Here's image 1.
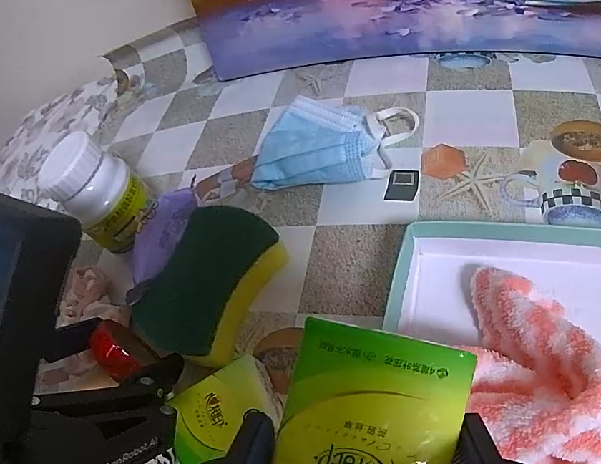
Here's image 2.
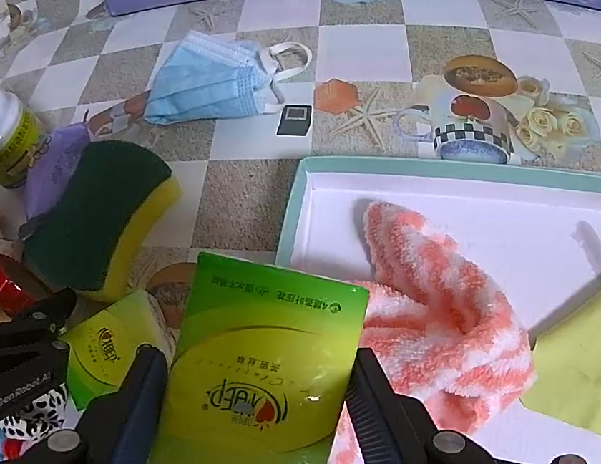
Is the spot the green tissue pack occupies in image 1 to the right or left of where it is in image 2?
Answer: right
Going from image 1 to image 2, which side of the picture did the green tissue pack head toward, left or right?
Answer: left
